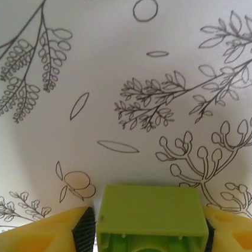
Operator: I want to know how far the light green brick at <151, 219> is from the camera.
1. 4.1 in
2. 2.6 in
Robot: 2. 2.6 in
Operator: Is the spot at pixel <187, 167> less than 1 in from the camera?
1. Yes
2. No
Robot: 2. No
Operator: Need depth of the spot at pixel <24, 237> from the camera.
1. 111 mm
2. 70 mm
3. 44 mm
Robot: 2. 70 mm
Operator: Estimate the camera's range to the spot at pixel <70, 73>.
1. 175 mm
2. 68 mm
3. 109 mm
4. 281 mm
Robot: 2. 68 mm
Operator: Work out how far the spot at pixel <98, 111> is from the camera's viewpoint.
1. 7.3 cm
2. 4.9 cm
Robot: 1. 7.3 cm
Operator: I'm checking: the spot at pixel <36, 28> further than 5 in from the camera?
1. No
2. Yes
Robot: 1. No
